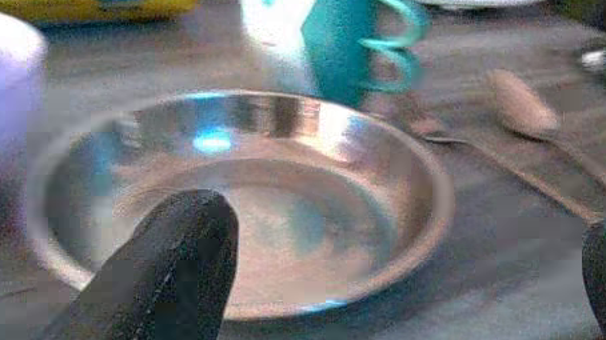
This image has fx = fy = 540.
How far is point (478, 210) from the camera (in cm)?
25.4
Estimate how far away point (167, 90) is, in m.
0.33
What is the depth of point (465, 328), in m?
0.19
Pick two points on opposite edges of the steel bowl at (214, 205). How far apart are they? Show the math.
Real span ≈ 14.9 cm
Opposite edges: (24, 205), (453, 205)
Span in the image = 453 - 24 = 429 px
